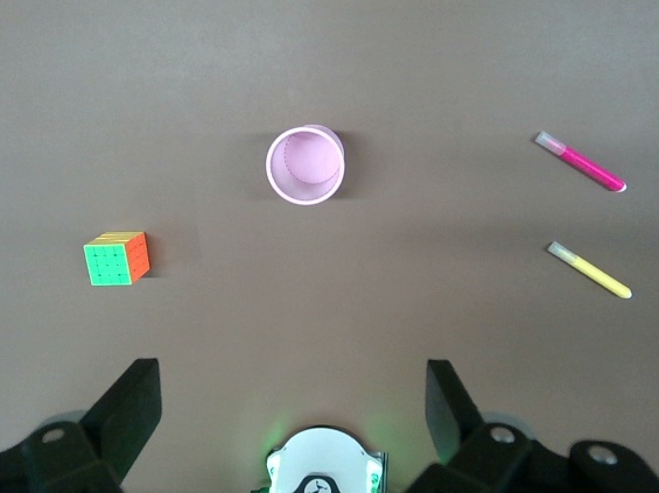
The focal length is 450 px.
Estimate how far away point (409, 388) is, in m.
0.692
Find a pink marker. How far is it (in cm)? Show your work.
Pixel: (580, 162)
Edges: (536, 135), (624, 190)
Apparent span = √((624 - 536)² + (190 - 135)²) = 104 px
Real span ≈ 13.5 cm
Distance from the camera = focal length × real span / apparent span = 450 × 13.5 / 104 = 58.4 cm
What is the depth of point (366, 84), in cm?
57.8
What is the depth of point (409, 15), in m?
0.552
